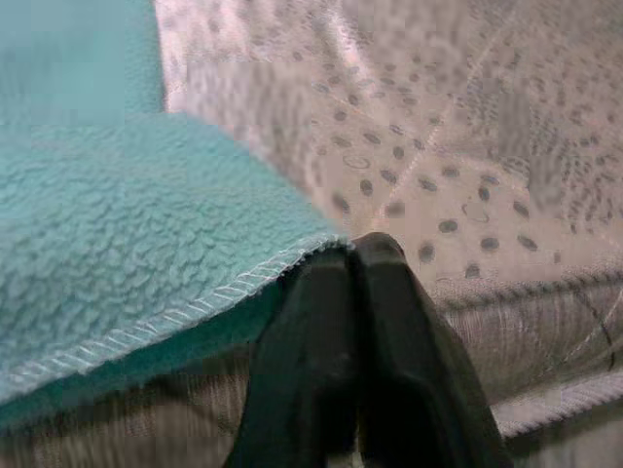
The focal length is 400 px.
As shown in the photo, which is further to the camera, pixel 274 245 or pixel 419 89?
pixel 419 89

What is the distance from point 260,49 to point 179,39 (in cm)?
3.6

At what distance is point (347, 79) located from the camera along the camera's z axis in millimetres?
190

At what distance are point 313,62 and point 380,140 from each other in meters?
0.057

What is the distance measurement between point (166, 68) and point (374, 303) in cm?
13.8

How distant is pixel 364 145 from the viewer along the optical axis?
162mm

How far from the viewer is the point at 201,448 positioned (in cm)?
10.7

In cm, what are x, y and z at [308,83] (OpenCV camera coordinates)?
(-0.3, -6.6, 17.9)

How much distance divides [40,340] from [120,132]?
74 mm

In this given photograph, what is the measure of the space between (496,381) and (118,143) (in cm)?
14.4

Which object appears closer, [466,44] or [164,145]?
[164,145]

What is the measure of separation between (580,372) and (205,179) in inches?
7.03

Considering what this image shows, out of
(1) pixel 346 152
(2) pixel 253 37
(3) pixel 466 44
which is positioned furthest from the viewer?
(3) pixel 466 44

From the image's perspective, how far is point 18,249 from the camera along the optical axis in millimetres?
67

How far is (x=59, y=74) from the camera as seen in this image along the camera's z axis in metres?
0.133

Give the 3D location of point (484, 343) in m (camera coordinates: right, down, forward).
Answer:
(0.055, 0.037, 0.129)

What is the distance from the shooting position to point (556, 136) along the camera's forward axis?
0.206 m

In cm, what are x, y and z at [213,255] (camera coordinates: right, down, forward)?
(-1.9, 0.5, 7.4)

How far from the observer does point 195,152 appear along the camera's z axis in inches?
4.71

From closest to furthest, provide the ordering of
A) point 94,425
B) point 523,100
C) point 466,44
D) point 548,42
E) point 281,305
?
point 281,305
point 94,425
point 523,100
point 466,44
point 548,42

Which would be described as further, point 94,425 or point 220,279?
point 94,425

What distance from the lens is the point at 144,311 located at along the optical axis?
7.0 centimetres

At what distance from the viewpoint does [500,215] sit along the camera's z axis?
6.17 inches
